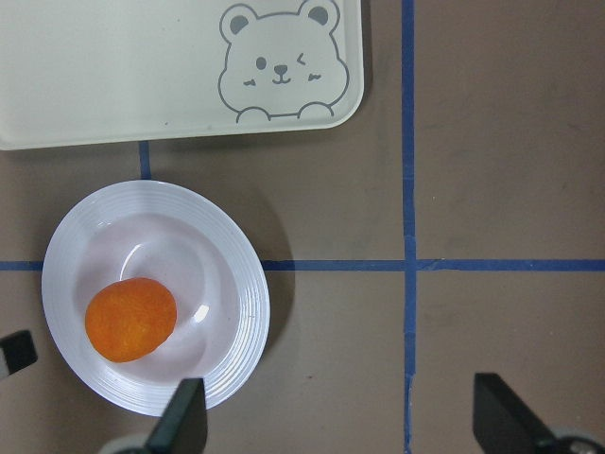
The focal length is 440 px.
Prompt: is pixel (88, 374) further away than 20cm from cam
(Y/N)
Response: Y.

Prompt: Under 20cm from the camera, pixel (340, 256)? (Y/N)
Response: N.

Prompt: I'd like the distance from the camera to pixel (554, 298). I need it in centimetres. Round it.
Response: 37cm.

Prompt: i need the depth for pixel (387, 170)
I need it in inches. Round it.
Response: 15in.

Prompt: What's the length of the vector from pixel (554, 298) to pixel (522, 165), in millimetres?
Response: 116mm.

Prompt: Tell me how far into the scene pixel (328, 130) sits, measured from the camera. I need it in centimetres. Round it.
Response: 38cm.

